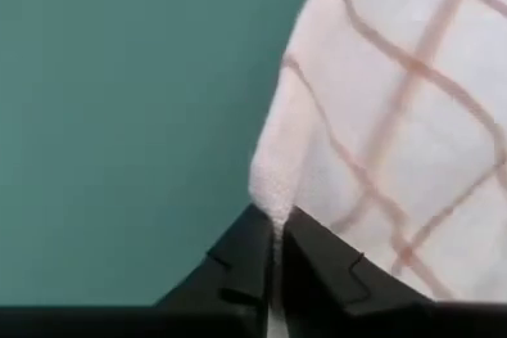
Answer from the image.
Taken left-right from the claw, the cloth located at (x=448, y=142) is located 88 millimeters right.
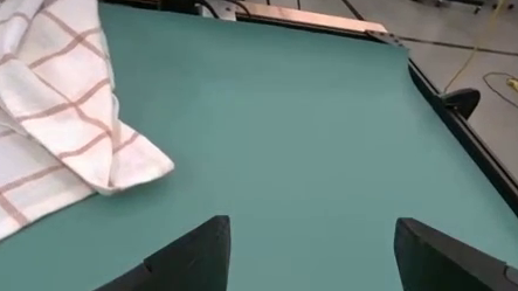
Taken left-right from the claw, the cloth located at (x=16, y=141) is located 227 millimeters left.
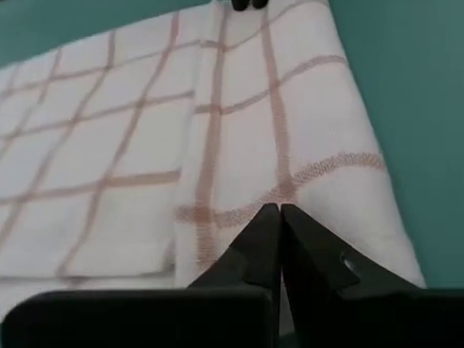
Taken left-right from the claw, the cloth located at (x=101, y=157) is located 91 millimeters left.
